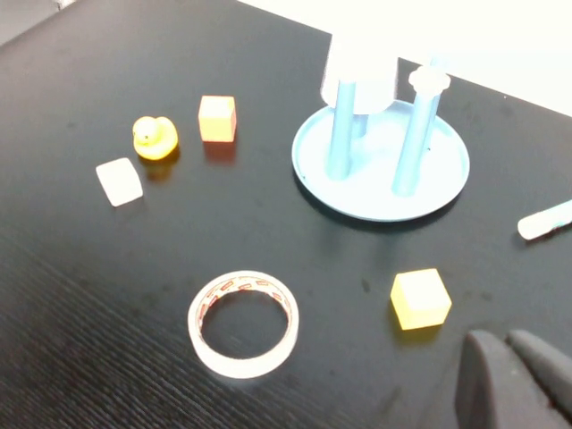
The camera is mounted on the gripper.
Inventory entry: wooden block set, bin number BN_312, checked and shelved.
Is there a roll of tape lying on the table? Yes, a roll of tape is lying flat on the table.
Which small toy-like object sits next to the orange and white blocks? A rubber duck
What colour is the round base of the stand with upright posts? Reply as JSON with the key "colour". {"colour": "light blue"}
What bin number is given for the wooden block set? The bin number for the wooden block set is BN_312.
Is the cup at (362, 71) nearer the camera than the yellow cube at (419, 299) is? Return a boolean. False
